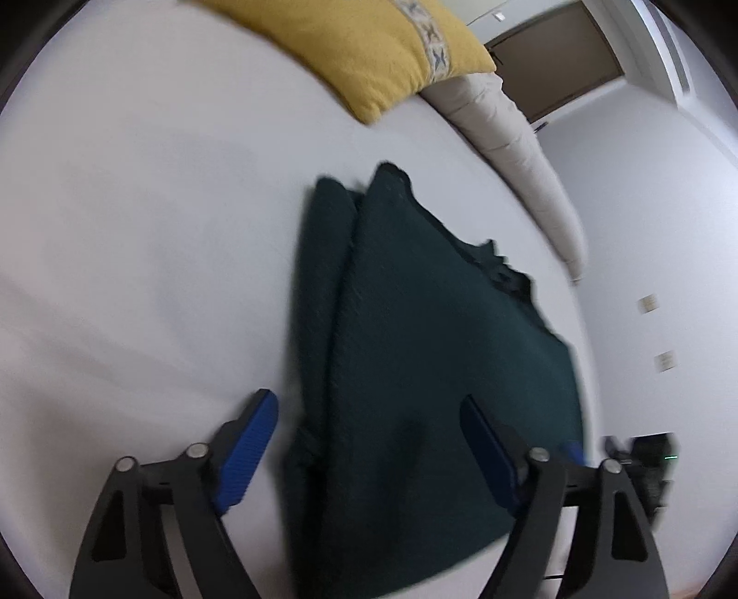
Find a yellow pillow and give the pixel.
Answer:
[369,51]

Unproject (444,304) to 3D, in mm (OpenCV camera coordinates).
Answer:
(49, -9, 181)

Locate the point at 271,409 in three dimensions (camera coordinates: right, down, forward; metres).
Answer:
(-0.036, 0.034, 0.097)

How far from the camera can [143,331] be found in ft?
0.256

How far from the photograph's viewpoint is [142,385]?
7.2cm

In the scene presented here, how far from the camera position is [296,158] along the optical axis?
0.159m

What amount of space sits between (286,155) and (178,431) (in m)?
0.164

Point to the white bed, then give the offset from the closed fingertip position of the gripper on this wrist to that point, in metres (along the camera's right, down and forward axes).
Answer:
(139, 231), offset (-0.095, -0.071, -0.046)

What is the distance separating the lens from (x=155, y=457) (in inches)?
2.62

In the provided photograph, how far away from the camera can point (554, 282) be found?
56.9 centimetres

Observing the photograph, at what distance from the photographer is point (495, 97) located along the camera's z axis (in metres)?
0.447

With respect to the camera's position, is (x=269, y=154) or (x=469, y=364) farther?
(x=469, y=364)

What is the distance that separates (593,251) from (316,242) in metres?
1.835

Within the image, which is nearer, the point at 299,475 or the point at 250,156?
the point at 299,475

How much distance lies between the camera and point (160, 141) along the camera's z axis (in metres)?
0.097

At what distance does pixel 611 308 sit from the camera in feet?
3.679

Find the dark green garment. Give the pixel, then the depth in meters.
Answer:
(438, 369), 0.156 meters

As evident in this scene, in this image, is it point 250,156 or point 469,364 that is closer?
point 250,156

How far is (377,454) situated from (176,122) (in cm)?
20.6

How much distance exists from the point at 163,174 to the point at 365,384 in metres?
0.139
